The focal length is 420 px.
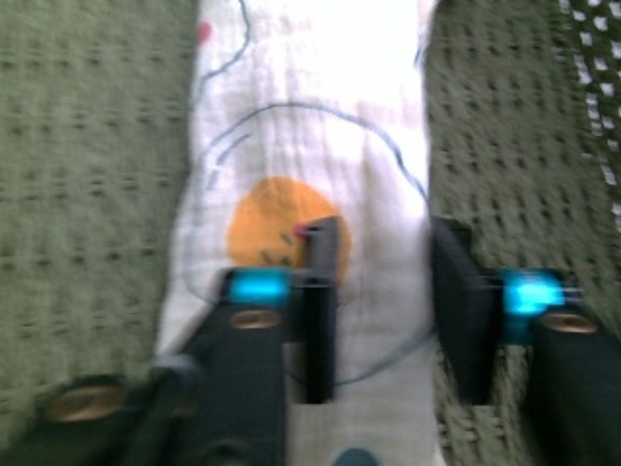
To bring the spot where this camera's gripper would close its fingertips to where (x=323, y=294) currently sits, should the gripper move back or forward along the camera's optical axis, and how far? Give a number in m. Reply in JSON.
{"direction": "back", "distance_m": 0.031}

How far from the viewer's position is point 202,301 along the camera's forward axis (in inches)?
4.36

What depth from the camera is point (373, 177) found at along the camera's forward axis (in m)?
0.11

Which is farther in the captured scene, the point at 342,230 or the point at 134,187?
the point at 134,187

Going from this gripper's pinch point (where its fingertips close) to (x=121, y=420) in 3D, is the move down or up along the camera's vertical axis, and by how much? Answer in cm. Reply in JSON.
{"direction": "down", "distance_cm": 1.7}

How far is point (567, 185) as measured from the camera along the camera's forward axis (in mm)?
155

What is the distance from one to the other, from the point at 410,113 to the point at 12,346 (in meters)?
0.14

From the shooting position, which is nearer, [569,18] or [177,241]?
[177,241]

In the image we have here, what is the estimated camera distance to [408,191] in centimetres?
10.7

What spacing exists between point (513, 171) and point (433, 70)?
0.166 feet

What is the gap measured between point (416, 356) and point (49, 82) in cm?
15.0

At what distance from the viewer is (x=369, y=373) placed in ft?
0.32

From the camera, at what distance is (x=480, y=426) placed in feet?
0.44

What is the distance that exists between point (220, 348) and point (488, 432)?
0.11 metres

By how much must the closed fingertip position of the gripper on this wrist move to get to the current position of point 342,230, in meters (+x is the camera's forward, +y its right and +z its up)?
(-0.004, -0.011, 0.007)

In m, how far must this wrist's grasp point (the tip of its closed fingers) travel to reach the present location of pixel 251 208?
0.04

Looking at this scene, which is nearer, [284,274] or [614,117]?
[284,274]

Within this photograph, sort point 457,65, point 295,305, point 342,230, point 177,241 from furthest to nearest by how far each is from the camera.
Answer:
point 457,65
point 177,241
point 342,230
point 295,305

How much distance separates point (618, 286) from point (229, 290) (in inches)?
5.70

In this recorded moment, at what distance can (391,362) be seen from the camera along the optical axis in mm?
96

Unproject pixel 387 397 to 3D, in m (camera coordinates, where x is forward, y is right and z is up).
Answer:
(0.095, 0.018, -0.038)

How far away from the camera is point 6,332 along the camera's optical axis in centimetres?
13.3

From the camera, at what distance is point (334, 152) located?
0.368 feet

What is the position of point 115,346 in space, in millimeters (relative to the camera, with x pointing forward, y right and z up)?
(134, -60, -35)

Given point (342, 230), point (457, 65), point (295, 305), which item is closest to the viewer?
point (295, 305)

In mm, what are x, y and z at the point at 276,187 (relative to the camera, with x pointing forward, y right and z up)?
(114, -9, 12)

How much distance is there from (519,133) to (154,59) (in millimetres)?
141
